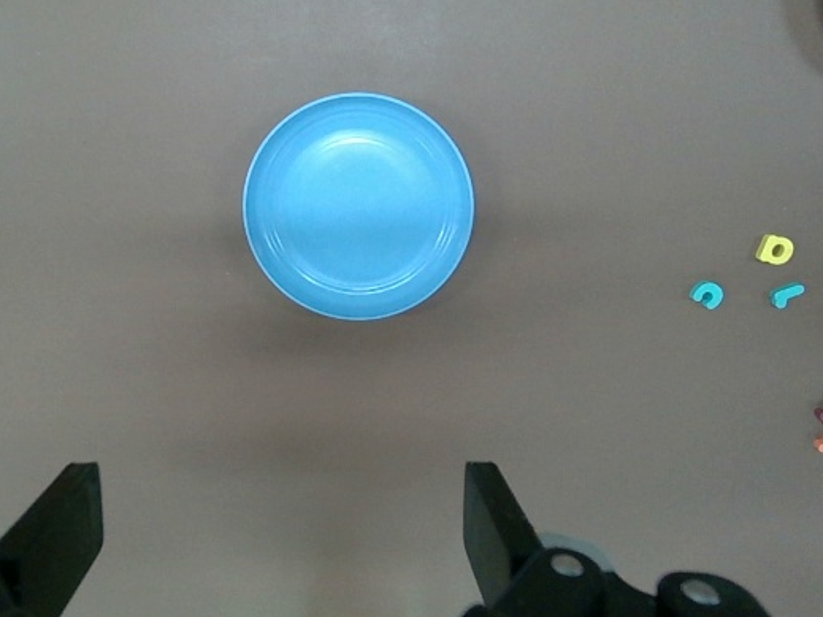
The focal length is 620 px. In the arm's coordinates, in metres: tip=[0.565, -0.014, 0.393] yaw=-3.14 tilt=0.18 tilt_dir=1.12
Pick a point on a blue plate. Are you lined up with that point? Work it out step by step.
Blue plate: at (359, 192)
Going straight down, the gripper lands at: (347, 202)
Offset right in the picture ≈ 0.010 m
Offset up in the picture ≈ 0.009 m
Picture right, in the arm's axes = (cos(yaw), sin(yaw)) = (cos(-3.14), sin(-3.14)) = (-1.000, -0.002)
Picture up, in the arm's axes = (-sin(yaw), cos(yaw)) = (0.002, -1.000)
Move = offset right × picture right + offset up × picture up = 0.010 × (-1.000, -0.002) + 0.009 × (0.002, -1.000) = (-0.010, -0.009) m
Target = tip + move = (0.565, -0.014) + (-0.010, -0.009) = (0.555, -0.023) m
Length of the move = √((-0.010)² + (-0.009)²) = 0.013 m
Lined up (within 0.02 m)? 0.013 < 0.02, so yes
